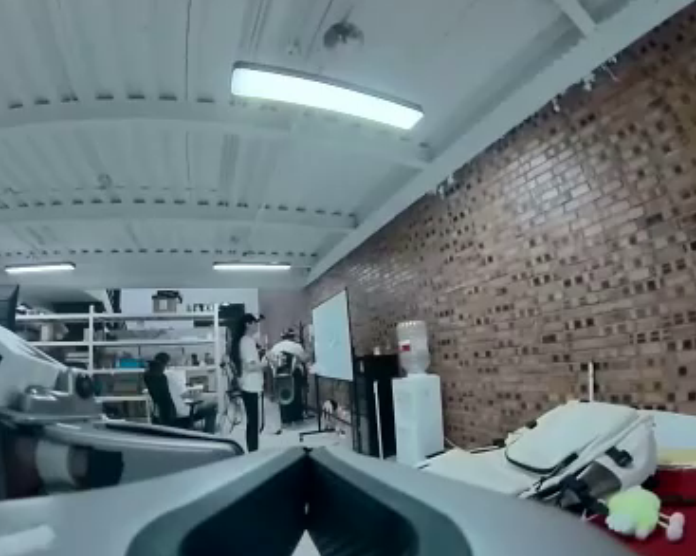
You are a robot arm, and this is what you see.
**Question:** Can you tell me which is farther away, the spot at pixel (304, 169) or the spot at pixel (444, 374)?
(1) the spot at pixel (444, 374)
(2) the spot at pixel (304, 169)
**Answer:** 2

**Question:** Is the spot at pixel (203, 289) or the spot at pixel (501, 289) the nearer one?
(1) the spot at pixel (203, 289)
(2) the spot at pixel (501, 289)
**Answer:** 2

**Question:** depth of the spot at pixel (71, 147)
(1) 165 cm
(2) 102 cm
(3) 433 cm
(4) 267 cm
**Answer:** 1

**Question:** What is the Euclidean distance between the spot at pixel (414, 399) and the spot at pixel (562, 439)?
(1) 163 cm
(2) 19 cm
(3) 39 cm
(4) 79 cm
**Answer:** 1

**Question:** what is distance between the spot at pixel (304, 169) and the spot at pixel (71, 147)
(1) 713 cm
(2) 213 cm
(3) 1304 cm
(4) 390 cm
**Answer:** 2

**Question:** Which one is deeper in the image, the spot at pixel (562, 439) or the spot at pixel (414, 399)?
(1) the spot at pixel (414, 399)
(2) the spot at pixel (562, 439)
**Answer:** 1

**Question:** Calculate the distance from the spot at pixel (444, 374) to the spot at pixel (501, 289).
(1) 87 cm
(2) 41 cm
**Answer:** 1

